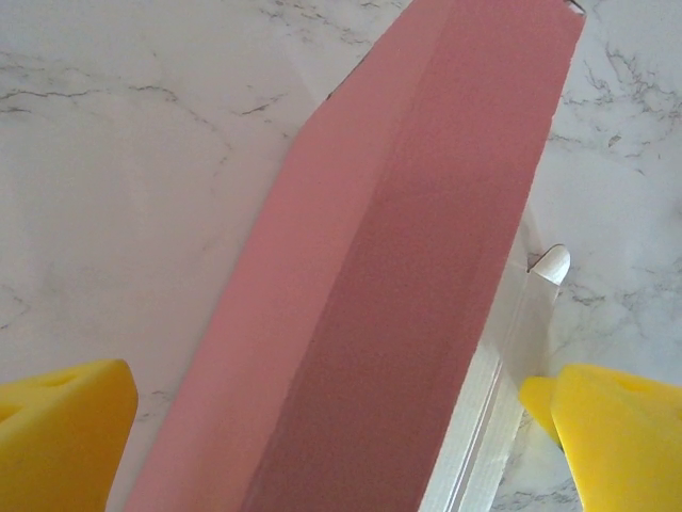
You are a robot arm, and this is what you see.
Prompt: What is the Euclidean distance from the gripper fingertips to the pink card? In meters, please. Reply in plain English.
Response: I'd put it at 0.033 m.

